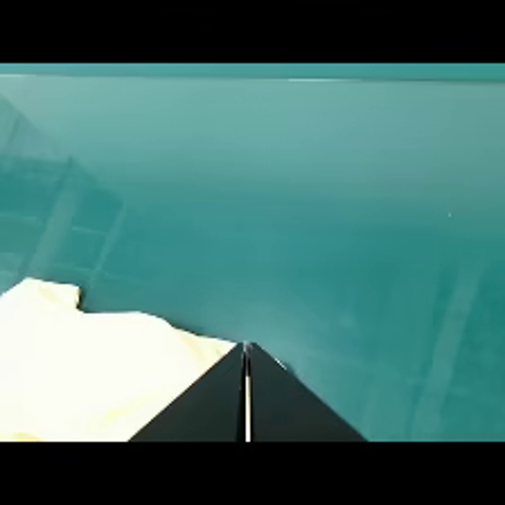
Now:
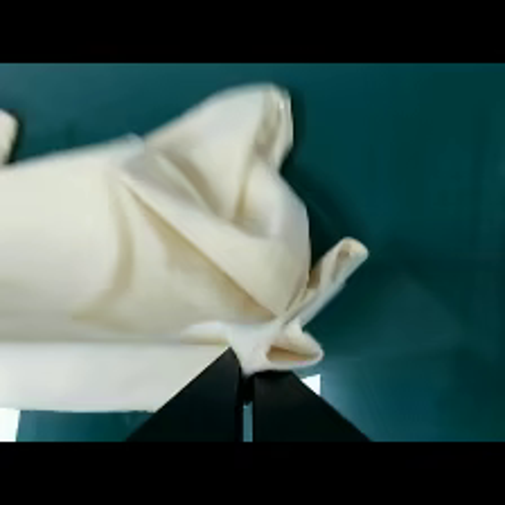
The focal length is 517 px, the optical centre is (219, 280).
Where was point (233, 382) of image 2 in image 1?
on the gripper
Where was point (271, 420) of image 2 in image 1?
on the gripper
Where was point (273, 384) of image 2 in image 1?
on the gripper
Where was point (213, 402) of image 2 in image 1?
on the gripper
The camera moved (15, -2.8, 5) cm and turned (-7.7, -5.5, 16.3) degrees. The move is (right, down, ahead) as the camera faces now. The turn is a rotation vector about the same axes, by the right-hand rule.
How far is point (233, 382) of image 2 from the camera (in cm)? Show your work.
In image 1: it moves with the camera, so can't triangulate
Estimated depth ≈ 13.5 cm
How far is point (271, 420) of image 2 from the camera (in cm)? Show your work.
In image 1: it moves with the camera, so can't triangulate
Estimated depth ≈ 11.3 cm
